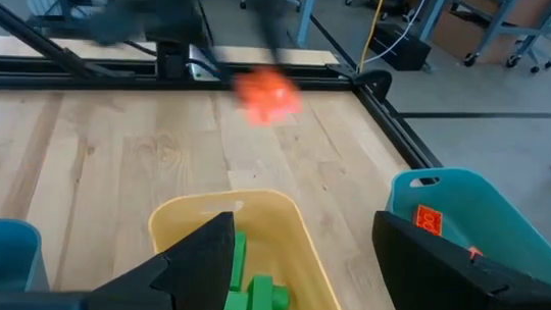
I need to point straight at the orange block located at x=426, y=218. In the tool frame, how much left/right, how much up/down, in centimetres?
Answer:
right by 18.6 cm, down by 15.3 cm
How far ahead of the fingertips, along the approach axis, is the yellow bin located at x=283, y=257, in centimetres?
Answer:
approx. 20.4 cm
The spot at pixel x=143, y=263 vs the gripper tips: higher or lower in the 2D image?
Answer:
lower
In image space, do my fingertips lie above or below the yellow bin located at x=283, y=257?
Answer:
above
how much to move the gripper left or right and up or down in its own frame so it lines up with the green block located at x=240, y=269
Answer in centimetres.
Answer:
left by 4.2 cm, down by 15.0 cm
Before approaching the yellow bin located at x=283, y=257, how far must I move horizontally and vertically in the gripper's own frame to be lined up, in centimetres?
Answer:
right by 0.1 cm, down by 16.1 cm
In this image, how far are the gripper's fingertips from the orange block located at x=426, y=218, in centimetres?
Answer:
approx. 36.5 cm
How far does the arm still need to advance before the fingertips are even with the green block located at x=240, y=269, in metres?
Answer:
approx. 0.169 m
